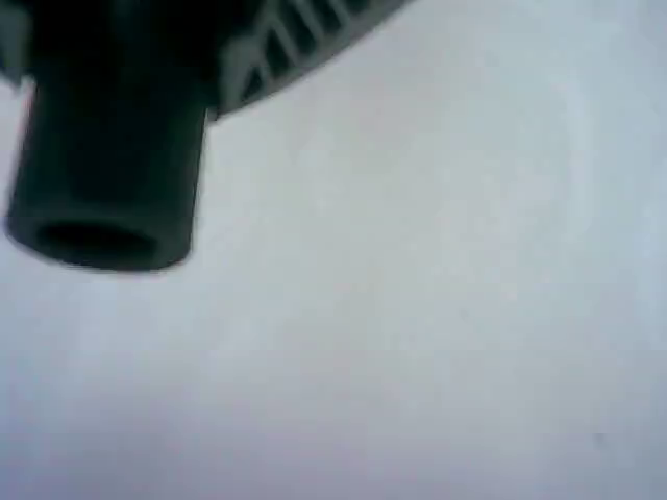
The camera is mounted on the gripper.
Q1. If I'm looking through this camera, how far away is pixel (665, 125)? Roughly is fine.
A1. 168 mm

